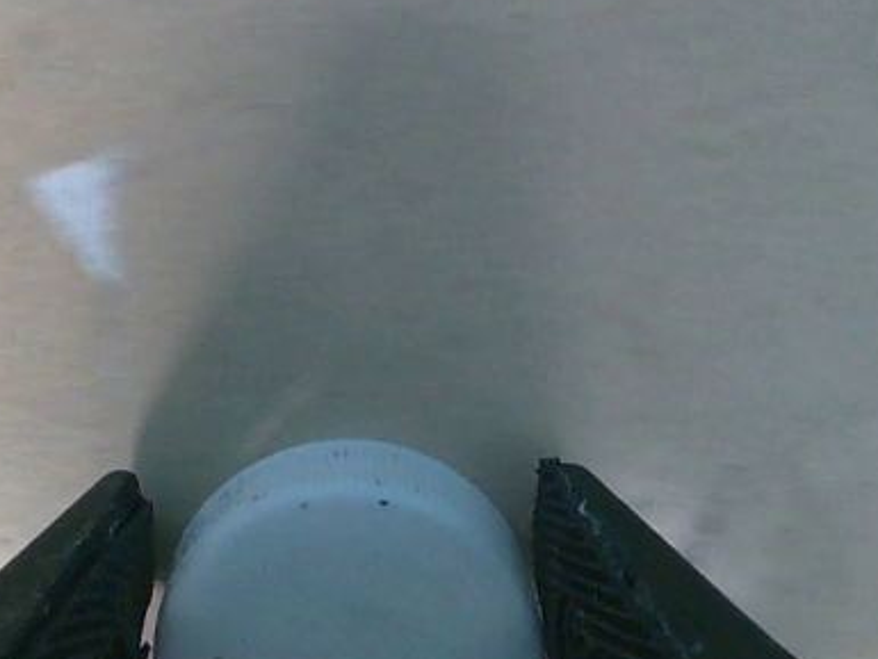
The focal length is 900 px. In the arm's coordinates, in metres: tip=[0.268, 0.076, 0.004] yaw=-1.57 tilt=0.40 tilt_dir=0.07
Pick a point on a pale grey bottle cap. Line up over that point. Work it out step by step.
Pale grey bottle cap: pixel (350, 607)
Where the gripper would land: (342, 518)
Gap right in the picture ≈ 0.001 m
Gap up in the picture ≈ -0.005 m
Picture right, in the arm's axes = (cos(yaw), sin(yaw)) = (cos(-1.57), sin(-1.57)) = (0.001, -1.000)
Picture up, in the arm's axes = (-sin(yaw), cos(yaw)) = (1.000, 0.001)
Move = gap right · picture right + gap up · picture up = 0.001 · (0.001, -1.000) + (-0.005) · (1.000, 0.001) = (-0.005, -0.001) m
New position = tip + move = (0.268, 0.076) + (-0.005, -0.001) = (0.263, 0.075) m
Distance to move = √((-0.005)² + (-0.001)²) = 0.005 m
Already lined up (within 0.02 m)? 0.005 < 0.02, so yes
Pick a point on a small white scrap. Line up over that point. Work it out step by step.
Small white scrap: pixel (83, 213)
Where the gripper would land: (342, 518)
Gap right in the picture ≈ -0.027 m
Gap up in the picture ≈ 0.033 m
Picture right, in the arm's axes = (cos(yaw), sin(yaw)) = (cos(-1.57), sin(-1.57)) = (0.001, -1.000)
Picture up, in the arm's axes = (-sin(yaw), cos(yaw)) = (1.000, 0.001)
Move = gap right · picture right + gap up · picture up = -0.027 · (0.001, -1.000) + 0.033 · (1.000, 0.001) = (0.033, 0.027) m
New position = tip + move = (0.268, 0.076) + (0.033, 0.027) = (0.301, 0.103) m
Distance to move = √(0.033² + 0.027²) = 0.043 m
Already lined up (within 0.02 m)? 0.043 ≥ 0.02, so no
